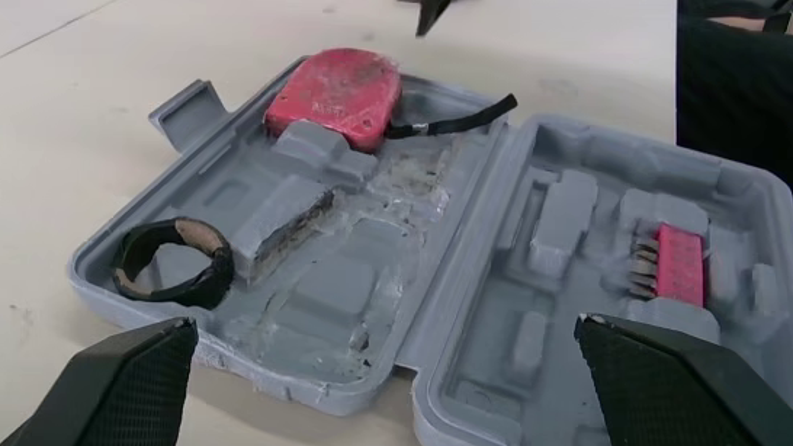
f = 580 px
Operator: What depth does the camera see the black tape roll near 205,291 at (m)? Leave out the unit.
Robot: 0.206
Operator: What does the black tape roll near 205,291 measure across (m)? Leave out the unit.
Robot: 0.044
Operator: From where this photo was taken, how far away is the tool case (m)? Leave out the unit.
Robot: 0.221
